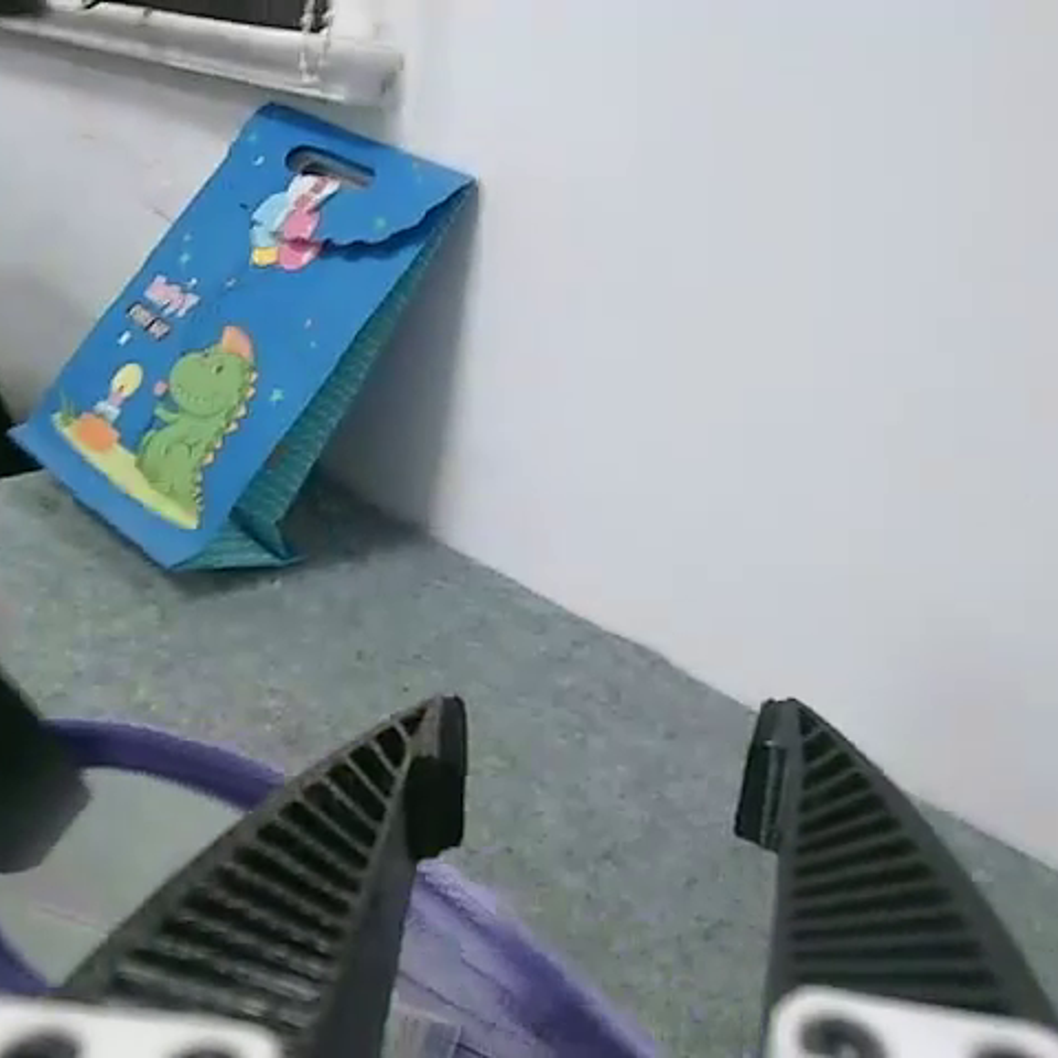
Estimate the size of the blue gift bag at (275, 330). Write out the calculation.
Physical size ≈ 26.6 cm
Edge pixels: (123, 535), (408, 154)
Size in pixels = sqrt((408 - 123)^2 + (535 - 154)^2) = 476 px
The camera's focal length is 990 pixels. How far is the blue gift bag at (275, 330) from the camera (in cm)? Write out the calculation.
Distance = focal length * physical size / size in pixels = 990 * 26.6 / 476 = 55.3 cm
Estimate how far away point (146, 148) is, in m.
0.755
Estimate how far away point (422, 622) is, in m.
0.529
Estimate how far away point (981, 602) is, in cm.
43.6
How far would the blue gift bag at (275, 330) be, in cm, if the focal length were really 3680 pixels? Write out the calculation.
Distance = focal length * physical size / size in pixels = 3680 * 26.6 / 476 = 205.6 cm
